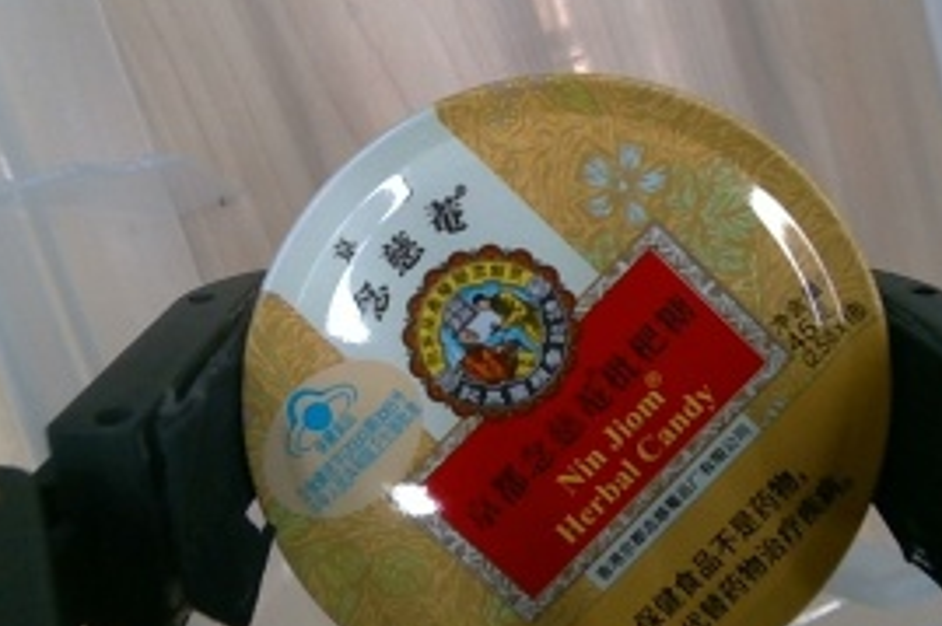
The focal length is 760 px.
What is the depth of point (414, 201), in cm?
7.7
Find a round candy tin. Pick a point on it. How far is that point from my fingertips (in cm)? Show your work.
Where the fingertips would meet: pixel (548, 303), depth ≈ 11.2 cm
Round candy tin: pixel (565, 389), depth ≈ 7.8 cm
Ahead = object depth - fingertip depth = 7.8 - 11.2 = -3.4 cm
Right of the fingertips ≈ -0.1 cm
Down from the fingertips ≈ 0.7 cm
Total distance = √(ahead² + right² + down²) = √((-3.4)² + (-0.1)² + 0.7²) = 3.5 cm
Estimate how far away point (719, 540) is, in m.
0.078
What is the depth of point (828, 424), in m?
0.078
